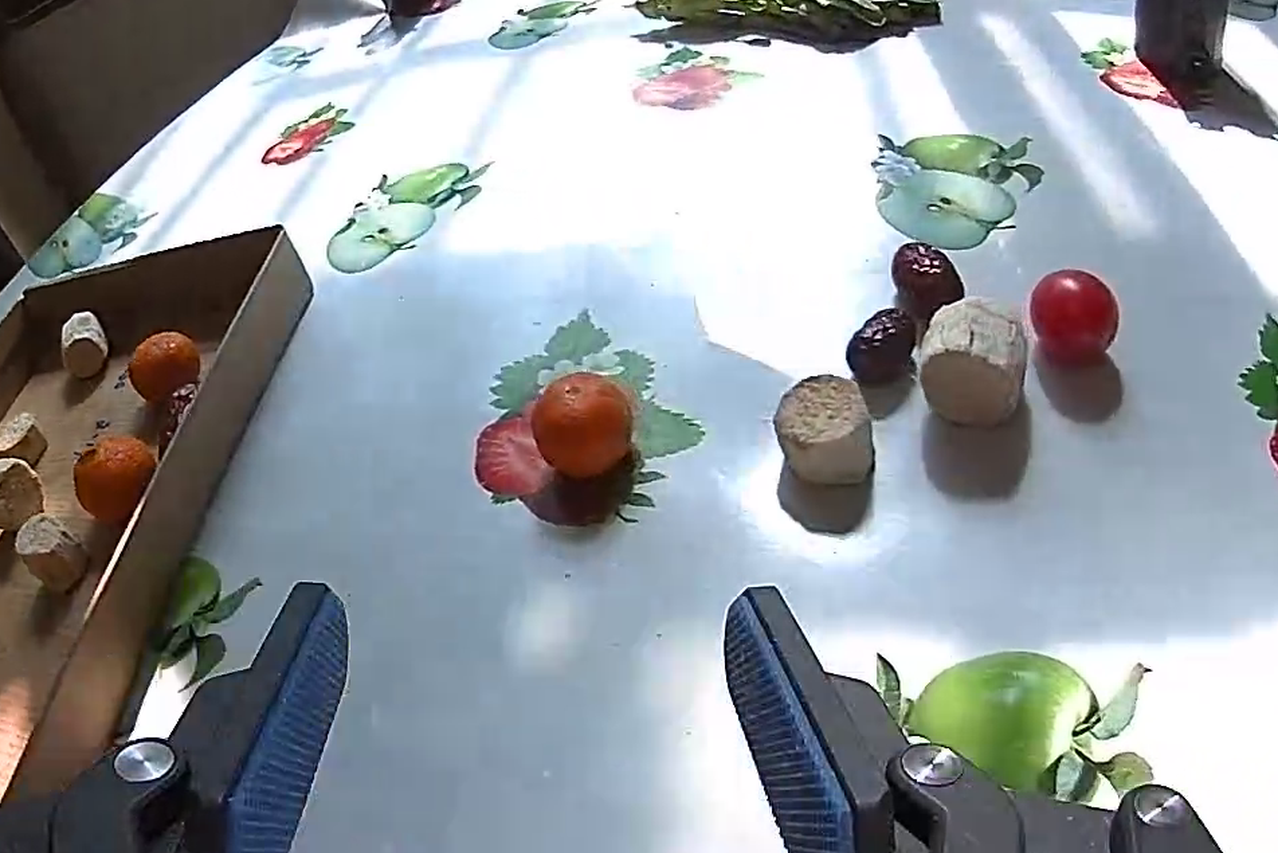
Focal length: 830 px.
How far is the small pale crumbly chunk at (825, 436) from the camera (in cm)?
23.9
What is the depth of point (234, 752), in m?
0.078
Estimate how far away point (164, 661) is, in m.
0.248
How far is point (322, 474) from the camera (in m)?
0.292
